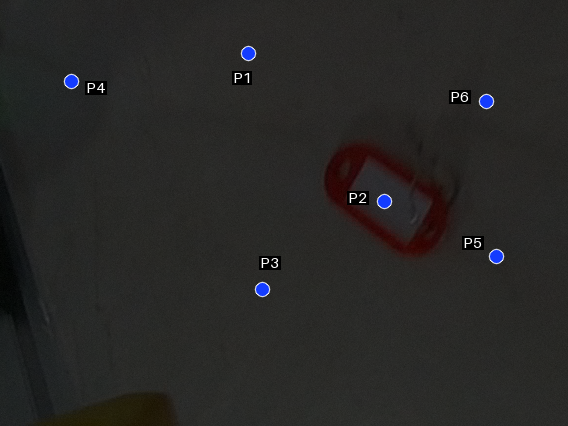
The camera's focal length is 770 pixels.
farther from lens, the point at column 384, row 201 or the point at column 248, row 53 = The point at column 248, row 53
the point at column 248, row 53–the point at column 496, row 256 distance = 124 mm
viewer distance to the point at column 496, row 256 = 209 mm
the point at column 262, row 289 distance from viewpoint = 254 mm
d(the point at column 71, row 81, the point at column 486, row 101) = 192 mm
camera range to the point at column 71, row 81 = 340 mm
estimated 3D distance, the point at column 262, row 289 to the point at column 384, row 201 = 51 mm
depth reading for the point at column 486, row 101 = 222 mm
